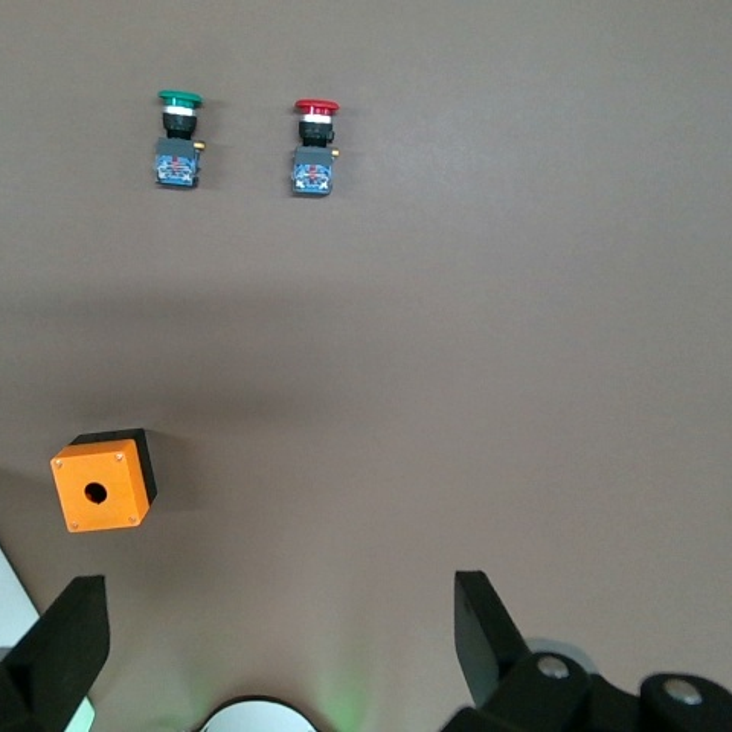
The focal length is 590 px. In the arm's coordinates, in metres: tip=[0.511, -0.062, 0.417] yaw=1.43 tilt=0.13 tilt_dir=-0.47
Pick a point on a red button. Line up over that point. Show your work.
Red button: at (317, 145)
Spot straight below the gripper: (323, 324)
Error right in the image ≈ -0.002 m
Error up in the image ≈ 0.163 m
Image right, in the arm's axes = (cos(yaw), sin(yaw)) = (cos(1.43), sin(1.43)) = (0.140, 0.990)
Image up, in the arm's axes = (-sin(yaw), cos(yaw)) = (-0.990, 0.140)
Move = error right × image right + error up × image up = -0.002 × (0.140, 0.990) + 0.163 × (-0.990, 0.140) = (-0.162, 0.021) m
Target = tip + move = (0.511, -0.062) + (-0.162, 0.021) = (0.349, -0.041) m
Distance to move = √((-0.162)² + 0.021²) = 0.163 m
Lined up to begin with (within 0.02 m)? 0.163 ≥ 0.02, so no
